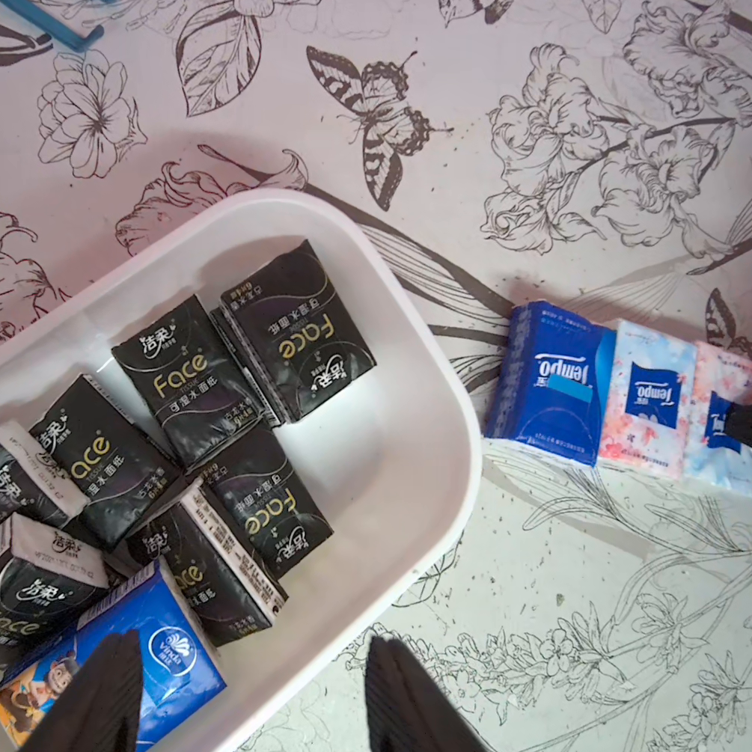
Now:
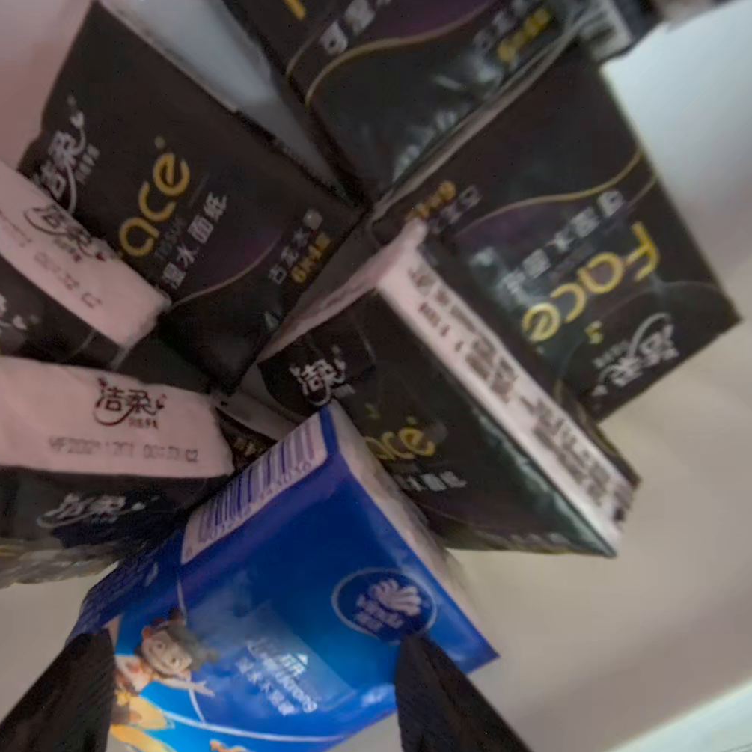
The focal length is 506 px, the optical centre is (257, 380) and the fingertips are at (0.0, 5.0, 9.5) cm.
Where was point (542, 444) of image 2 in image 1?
[243, 573]
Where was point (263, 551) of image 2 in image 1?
[119, 617]
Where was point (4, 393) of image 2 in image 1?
[20, 528]
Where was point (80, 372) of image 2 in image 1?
[47, 527]
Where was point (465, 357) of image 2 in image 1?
[213, 533]
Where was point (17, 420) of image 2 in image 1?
[25, 541]
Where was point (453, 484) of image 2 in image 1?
[210, 596]
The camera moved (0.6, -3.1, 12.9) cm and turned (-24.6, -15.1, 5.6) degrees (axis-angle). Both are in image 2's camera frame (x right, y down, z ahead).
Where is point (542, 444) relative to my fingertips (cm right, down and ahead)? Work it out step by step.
In image 1: (243, 573)
Lens distortion: small
With the camera's turn undone = (243, 573) rotated by (24.6, 15.1, -5.6) degrees = (385, 342)
Shift in x = 385 - 542 = -157 px
Pixels from centre = 385 - 257 = 128 px
Depth = (focal length * move right - pixels from centre * move ahead) / shift = (506 * 0.6 - 128 * 12.9) / (-157) = (303.6 - 1651.2) / (-157) = -1347.6 / (-157) = 8.6 cm
Right of the camera = (x - centre x) * depth / focal length = (542 - 257) * 8.6 / 506 = 4.8 cm
Down from the camera = (y - centre y) * depth / focal length = (444 - 380) * 8.6 / 506 = 1.1 cm
From the fingertips = (right, down, depth) - fingertips = (4.8, 1.1, 8.6) - (0.0, 5.0, 9.5) = (4.8, -3.9, -0.9) cm
Between the fingers? no
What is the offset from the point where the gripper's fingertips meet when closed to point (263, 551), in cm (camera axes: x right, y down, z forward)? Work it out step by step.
In image 1: (119, 617)
Lens distortion: small, but non-square pixels can throw off triangulation
Estimated depth ~ 8.7 cm
Right of the camera = (x - centre x) * depth / focal length = (263 - 257) * 8.7 / 506 = 0.1 cm
Down from the camera = (y - centre y) * depth / focal length = (551 - 380) * 8.7 / 506 = 2.9 cm
From the fingertips = (right, down, depth) - fingertips = (0.1, 2.9, 8.7) - (0.0, 5.0, 9.5) = (0.1, -2.1, -0.8) cm
Between the fingers? no
